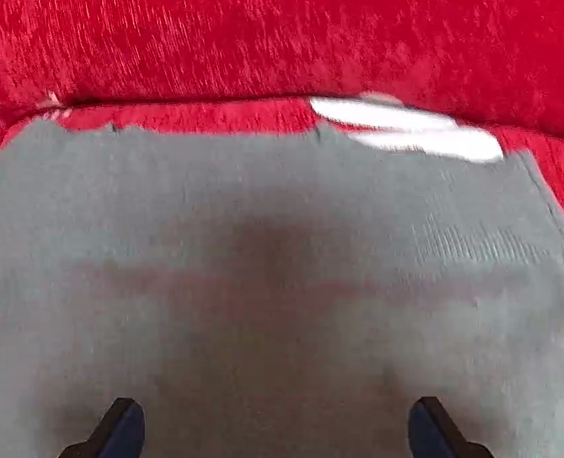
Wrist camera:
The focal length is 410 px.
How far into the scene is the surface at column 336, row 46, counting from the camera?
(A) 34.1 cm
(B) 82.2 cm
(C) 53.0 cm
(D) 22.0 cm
(D)
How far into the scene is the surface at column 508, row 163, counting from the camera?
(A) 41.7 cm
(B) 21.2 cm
(B)
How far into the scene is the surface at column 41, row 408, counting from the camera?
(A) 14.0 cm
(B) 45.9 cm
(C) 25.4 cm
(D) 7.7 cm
(A)
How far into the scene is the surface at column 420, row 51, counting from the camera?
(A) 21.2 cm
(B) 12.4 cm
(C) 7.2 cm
(A)
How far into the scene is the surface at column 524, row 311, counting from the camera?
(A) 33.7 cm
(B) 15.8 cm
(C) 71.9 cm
(B)
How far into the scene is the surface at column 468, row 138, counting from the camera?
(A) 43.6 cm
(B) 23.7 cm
(B)
